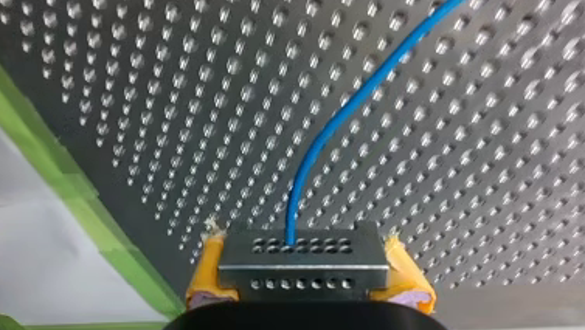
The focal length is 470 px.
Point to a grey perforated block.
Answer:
(304,256)

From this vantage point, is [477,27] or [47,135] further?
[47,135]

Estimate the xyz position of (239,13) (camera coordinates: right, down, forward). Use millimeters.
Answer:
(-29, -85, 266)

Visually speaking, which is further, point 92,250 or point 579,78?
point 92,250

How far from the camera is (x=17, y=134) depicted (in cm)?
36.5

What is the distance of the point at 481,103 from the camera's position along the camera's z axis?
0.891ft

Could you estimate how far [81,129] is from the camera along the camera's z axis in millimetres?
349

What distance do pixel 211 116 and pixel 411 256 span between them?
18.8 centimetres

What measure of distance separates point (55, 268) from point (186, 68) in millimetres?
319

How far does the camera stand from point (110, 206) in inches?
15.80

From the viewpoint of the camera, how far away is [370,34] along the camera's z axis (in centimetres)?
25.9

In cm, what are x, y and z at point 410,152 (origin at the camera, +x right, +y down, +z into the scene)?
(7.6, -0.8, 30.3)

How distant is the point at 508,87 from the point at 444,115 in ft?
0.121

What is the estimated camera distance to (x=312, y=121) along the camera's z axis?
30.5 cm

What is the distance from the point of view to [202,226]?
39.4 cm

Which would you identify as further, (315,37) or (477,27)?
(315,37)

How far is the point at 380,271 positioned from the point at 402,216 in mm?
241

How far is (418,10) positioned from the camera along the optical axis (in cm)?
24.6
